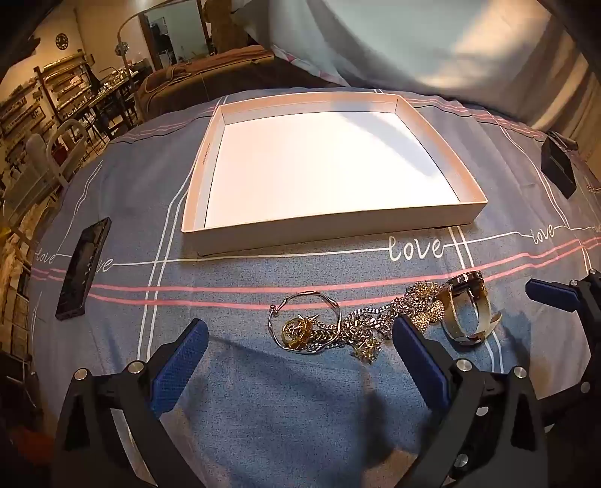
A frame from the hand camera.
### What's the z-distance of pixel x=215, y=157 from the camera?
about 270 mm

### Is pixel x=106, y=214 nearer to the point the photo was taken from than pixel x=197, y=342?
no

### What is the distance between the camera and pixel x=165, y=401?
about 61 mm

